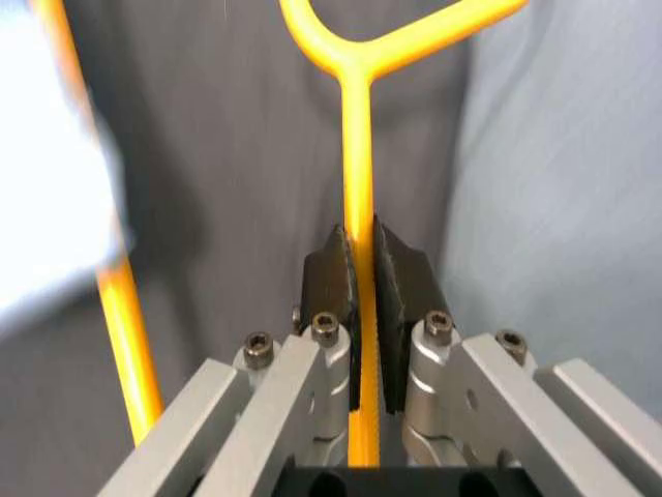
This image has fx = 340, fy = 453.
* **the spot at pixel (451, 378) z-depth:** 8.0 centimeters
* **camera-nearest of the spot at pixel (342, 301) and the spot at pixel (396, 247):** The spot at pixel (342, 301)
* **depth of the spot at pixel (520, 398):** 6.3 centimeters
* **farther from viewpoint the spot at pixel (121, 323) vs the spot at pixel (470, 389):** The spot at pixel (121, 323)
